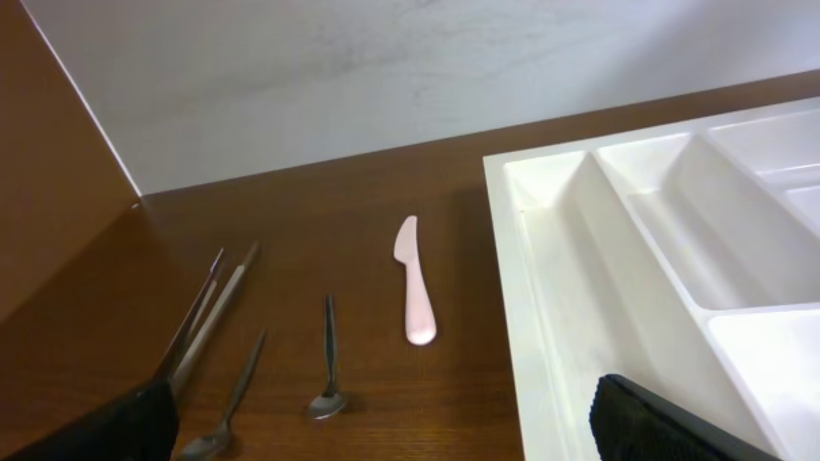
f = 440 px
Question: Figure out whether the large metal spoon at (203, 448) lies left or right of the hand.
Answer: left

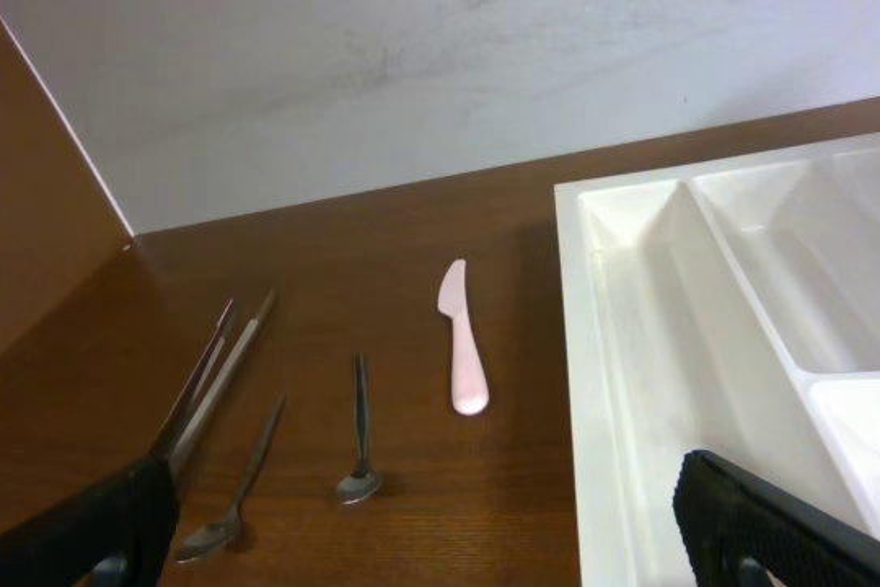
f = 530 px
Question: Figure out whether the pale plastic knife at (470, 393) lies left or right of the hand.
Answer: right

